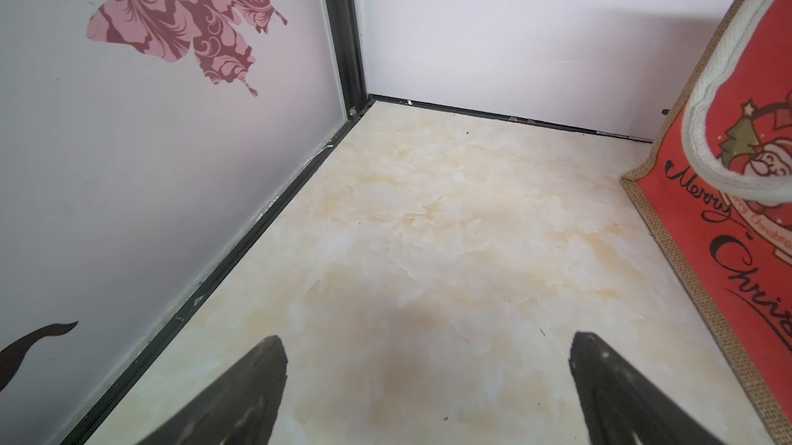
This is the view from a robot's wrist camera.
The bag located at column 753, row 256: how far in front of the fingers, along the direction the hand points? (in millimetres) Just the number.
94

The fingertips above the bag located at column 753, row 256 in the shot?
no

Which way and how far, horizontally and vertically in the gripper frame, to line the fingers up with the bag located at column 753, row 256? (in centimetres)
21.8 to the right and 4.1 down

